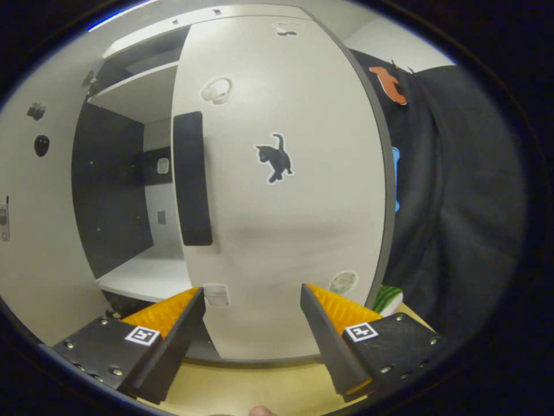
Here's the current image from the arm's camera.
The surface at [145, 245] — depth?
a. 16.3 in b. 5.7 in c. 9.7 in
a

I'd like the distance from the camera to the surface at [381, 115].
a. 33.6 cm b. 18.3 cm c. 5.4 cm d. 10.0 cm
b

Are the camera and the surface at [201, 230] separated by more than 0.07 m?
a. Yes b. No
a

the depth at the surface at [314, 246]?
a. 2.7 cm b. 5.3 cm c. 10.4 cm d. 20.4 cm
d

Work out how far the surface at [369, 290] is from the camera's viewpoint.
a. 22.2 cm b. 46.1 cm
a

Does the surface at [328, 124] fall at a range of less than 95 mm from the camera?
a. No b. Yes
a

